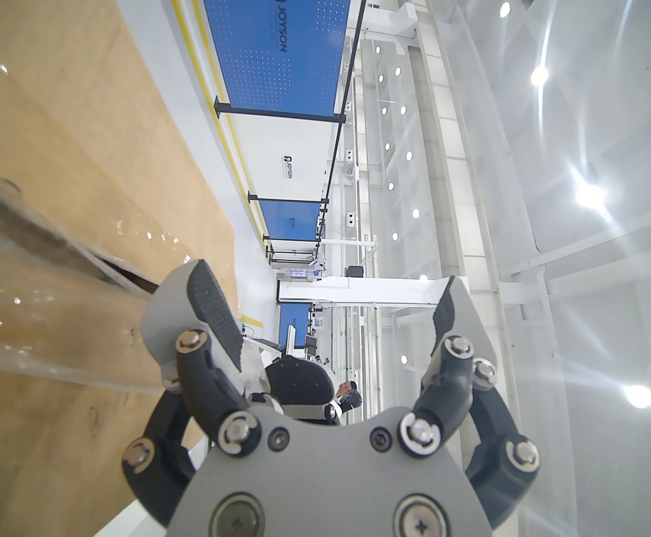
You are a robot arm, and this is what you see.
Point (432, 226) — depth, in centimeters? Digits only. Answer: 825.0
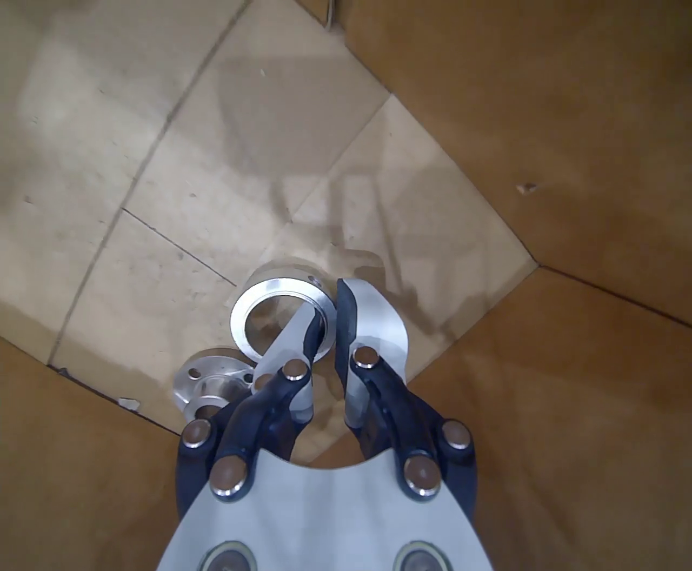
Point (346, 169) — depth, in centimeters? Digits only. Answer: 12.6
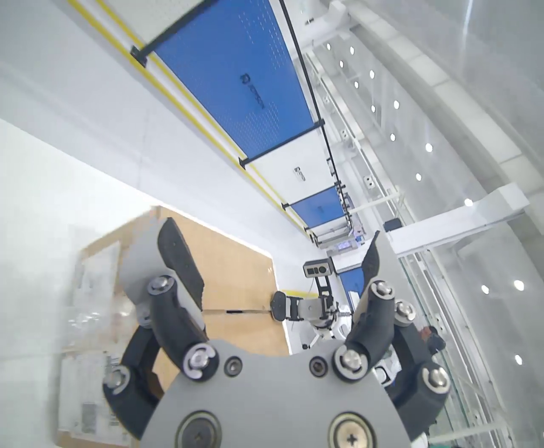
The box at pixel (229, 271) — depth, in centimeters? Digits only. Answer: 31.7
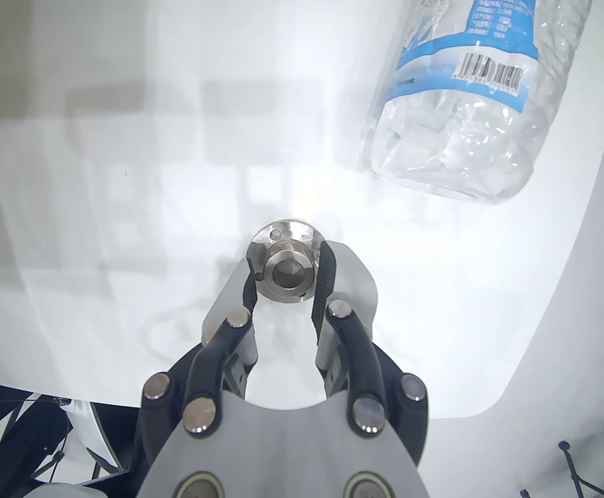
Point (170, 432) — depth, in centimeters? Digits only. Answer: 6.4
